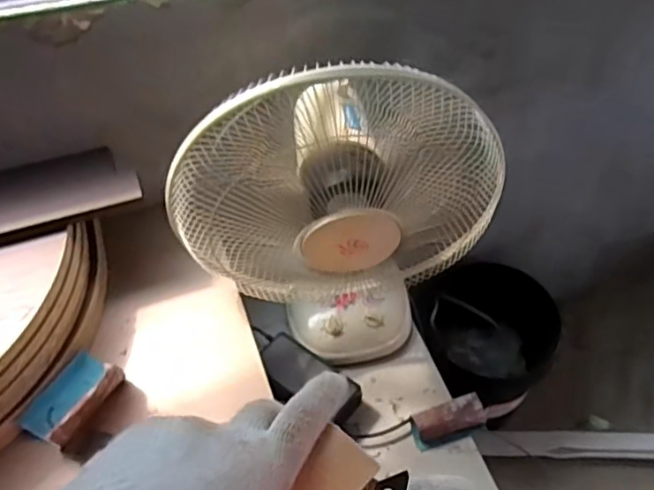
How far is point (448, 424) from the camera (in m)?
0.922
